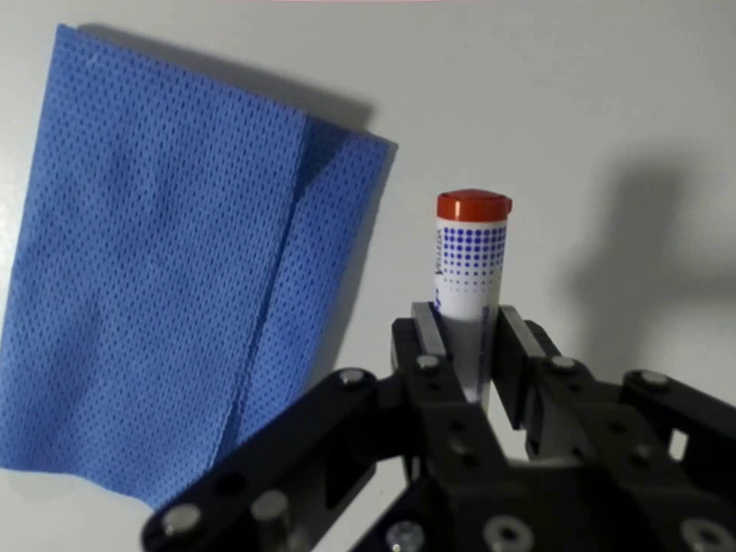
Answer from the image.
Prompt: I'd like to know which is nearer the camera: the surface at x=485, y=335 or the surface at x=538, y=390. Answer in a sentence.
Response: The surface at x=538, y=390 is nearer.

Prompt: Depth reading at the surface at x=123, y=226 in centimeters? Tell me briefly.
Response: Close to 21.9 centimeters.

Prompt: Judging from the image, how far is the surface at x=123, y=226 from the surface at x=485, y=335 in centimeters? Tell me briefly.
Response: Just about 14.6 centimeters.

